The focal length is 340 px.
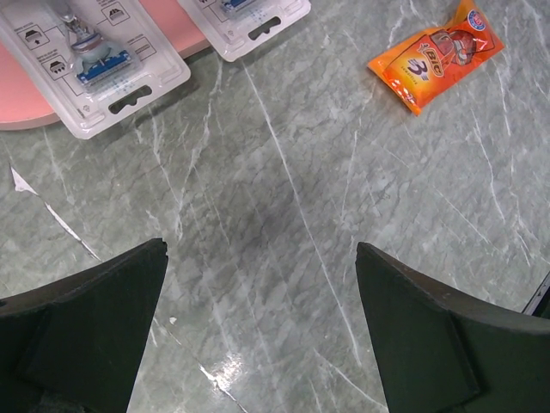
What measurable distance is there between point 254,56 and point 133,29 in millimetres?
110

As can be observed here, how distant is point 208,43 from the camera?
0.293 m

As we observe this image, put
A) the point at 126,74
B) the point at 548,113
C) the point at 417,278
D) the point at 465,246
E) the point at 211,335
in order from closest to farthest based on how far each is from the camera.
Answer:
the point at 417,278 → the point at 126,74 → the point at 211,335 → the point at 465,246 → the point at 548,113

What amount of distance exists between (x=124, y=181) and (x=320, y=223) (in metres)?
0.178

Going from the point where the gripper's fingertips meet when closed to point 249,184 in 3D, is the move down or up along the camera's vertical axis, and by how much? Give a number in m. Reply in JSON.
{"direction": "up", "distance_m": 0.040}

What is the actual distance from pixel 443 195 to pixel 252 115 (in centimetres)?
21.7

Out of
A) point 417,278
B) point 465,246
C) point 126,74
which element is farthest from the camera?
point 465,246

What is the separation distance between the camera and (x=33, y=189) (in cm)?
26.5

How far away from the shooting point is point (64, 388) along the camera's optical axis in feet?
0.257

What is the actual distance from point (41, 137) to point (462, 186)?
0.405m

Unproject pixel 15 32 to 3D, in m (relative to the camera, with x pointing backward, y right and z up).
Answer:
(-0.246, -0.190, 0.130)

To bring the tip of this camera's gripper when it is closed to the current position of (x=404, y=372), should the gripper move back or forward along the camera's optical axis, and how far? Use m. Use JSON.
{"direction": "back", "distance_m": 0.056}

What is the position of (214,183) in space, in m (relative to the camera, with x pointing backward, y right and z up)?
(-0.299, -0.053, 0.022)

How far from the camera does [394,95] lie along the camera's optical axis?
14.04 inches

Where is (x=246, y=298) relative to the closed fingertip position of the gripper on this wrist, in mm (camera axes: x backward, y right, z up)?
(-143, -18, -60)

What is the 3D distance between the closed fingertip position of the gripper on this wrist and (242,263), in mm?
151

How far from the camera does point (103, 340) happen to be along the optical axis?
95 millimetres

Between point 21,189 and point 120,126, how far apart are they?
0.091 meters

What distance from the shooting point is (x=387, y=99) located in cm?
35.4

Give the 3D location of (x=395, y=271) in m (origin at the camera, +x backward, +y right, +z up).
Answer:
(-0.105, 0.038, -0.020)

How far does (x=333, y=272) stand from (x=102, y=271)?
0.242 meters

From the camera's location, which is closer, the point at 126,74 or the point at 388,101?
the point at 126,74

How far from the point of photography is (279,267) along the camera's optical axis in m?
0.303

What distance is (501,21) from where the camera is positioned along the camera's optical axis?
408 millimetres

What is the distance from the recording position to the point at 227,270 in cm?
29.2

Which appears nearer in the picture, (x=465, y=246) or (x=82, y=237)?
(x=82, y=237)

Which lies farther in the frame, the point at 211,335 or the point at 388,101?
the point at 388,101
